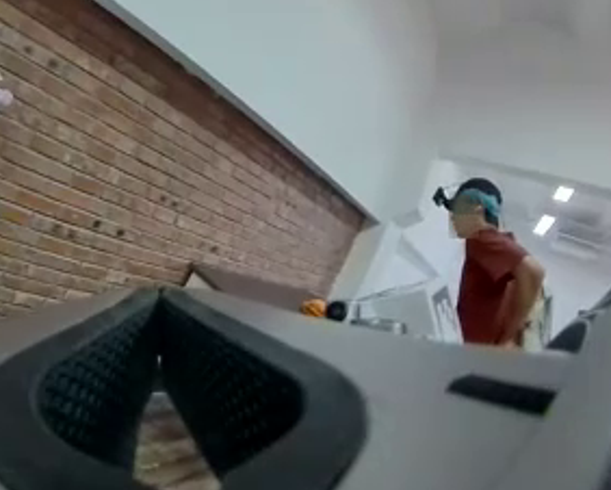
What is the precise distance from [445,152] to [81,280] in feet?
8.927

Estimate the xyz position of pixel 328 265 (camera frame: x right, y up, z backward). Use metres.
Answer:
(0.168, -0.152, -2.663)

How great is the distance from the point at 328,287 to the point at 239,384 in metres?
2.765

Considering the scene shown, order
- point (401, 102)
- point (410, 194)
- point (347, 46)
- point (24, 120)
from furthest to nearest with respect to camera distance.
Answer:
point (410, 194), point (401, 102), point (347, 46), point (24, 120)

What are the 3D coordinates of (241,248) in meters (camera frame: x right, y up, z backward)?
(-0.314, -0.023, -1.711)

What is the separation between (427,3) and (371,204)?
1.701 m

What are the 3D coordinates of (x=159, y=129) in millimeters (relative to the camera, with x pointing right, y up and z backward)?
(-499, 395, -1031)

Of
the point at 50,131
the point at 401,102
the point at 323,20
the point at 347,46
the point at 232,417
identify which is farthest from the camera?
the point at 401,102

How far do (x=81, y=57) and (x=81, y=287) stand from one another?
839 mm

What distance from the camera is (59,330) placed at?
7.1 centimetres

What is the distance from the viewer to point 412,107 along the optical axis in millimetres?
2606

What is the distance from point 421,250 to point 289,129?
2612 millimetres

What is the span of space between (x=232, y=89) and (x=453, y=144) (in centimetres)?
224.4

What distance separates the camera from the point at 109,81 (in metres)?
0.800

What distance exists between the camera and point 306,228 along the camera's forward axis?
2171 millimetres

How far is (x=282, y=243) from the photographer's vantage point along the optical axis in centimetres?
200.6

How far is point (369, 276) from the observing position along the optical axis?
9.377 ft

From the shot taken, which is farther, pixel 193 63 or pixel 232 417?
pixel 193 63

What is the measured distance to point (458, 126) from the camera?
9.033ft

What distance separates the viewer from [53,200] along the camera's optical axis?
2.699ft

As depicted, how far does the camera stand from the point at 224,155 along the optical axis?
1.347m

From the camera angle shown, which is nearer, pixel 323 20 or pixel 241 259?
pixel 323 20

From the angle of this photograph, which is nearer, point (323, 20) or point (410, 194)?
point (323, 20)
